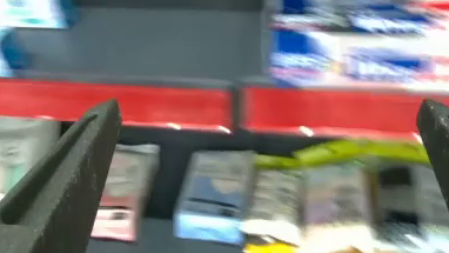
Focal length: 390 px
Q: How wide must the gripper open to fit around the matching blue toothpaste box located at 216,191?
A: About 119 mm
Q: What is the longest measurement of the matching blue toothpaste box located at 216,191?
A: About 174 mm
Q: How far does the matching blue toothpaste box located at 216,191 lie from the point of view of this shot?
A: About 709 mm
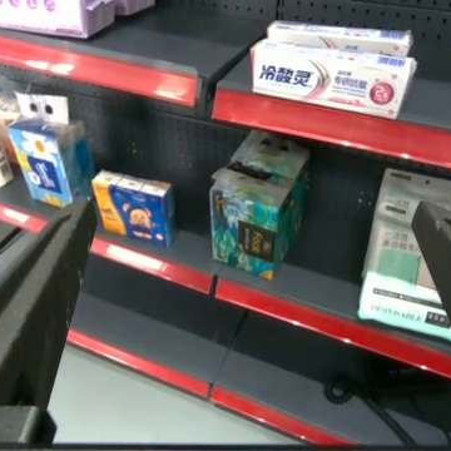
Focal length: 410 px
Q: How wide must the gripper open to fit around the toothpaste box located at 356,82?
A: About 65 mm
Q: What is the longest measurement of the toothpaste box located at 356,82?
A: About 184 mm
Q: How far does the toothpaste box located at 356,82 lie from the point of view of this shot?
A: About 485 mm
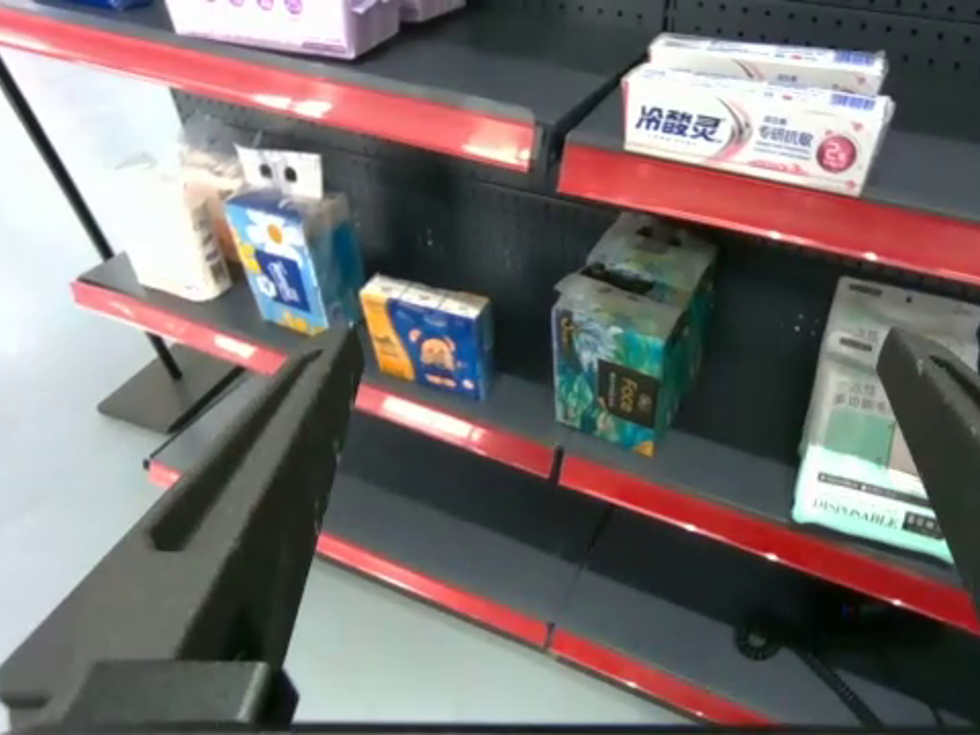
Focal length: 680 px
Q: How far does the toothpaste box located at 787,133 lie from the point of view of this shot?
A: About 484 mm
